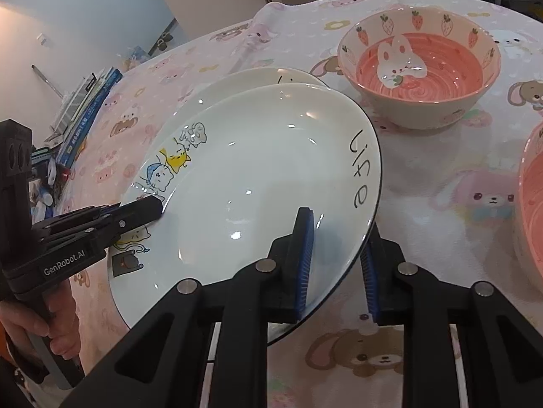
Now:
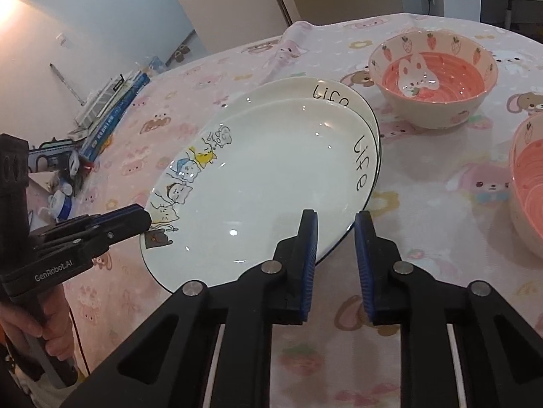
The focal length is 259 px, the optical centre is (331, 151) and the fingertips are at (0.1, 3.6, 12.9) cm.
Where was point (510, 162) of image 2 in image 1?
[519, 176]
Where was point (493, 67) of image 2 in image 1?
[495, 53]
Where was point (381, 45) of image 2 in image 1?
[355, 27]
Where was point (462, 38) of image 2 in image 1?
[454, 16]
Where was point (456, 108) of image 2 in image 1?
[451, 107]
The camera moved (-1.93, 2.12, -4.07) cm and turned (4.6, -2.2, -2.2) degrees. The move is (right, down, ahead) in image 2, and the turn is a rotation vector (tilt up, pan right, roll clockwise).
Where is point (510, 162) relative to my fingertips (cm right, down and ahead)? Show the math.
In image 1: (519, 176)
Lens distortion: too large to triangulate
Depth by eye ≈ 13.5 cm
Right of the camera ≈ 11.3 cm
Down from the camera ≈ 0.7 cm
From the fingertips = (right, down, depth) - fingertips = (11.3, 0.7, 13.5) - (0.1, 3.6, 12.9) = (11.2, -2.9, 0.6) cm
Would the fingertips close on that exact spot? no
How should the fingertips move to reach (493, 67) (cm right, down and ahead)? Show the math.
In image 1: (495, 53)
Lens distortion: too large to triangulate
Depth by eye ≈ 19.4 cm
Right of the camera ≈ 14.8 cm
Down from the camera ≈ -7.6 cm
From the fingertips = (right, down, depth) - fingertips = (14.8, -7.6, 19.4) - (0.1, 3.6, 12.9) = (14.7, -11.2, 6.5) cm
Would the fingertips close on that exact spot? no
